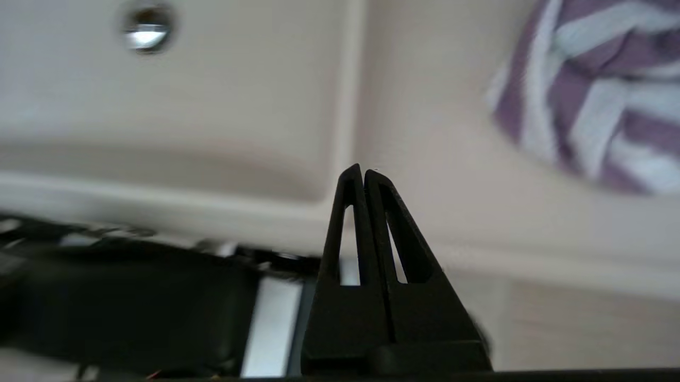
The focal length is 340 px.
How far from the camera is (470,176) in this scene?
0.968 ft

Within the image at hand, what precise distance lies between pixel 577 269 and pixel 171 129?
0.457 m

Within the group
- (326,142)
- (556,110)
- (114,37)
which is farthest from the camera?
(114,37)

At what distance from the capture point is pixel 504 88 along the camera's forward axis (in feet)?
0.931

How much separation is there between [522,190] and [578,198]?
0.138 feet

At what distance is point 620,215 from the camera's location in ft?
0.875

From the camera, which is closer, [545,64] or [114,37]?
[545,64]

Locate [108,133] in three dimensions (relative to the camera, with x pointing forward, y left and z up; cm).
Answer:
(45.5, 31.4, 7.9)

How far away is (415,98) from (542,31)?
0.108 m

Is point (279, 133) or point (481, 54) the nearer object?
point (481, 54)

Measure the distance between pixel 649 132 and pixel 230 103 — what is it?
0.393 m

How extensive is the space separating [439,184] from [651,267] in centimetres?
17.0

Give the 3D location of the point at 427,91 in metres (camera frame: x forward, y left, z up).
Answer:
(0.303, -0.076, 0.090)

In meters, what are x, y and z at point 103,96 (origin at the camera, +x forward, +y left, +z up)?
(0.463, 0.327, 0.133)

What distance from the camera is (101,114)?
1.515 feet

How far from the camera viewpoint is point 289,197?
1.135ft

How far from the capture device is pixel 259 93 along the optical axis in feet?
1.285

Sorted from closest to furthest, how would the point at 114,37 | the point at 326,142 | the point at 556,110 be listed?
the point at 556,110 → the point at 326,142 → the point at 114,37

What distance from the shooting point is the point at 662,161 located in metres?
0.243

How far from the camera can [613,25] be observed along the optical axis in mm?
241

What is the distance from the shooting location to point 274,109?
15.00 inches

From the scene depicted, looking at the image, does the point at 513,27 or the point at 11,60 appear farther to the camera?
the point at 11,60

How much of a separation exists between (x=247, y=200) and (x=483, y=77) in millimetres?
227
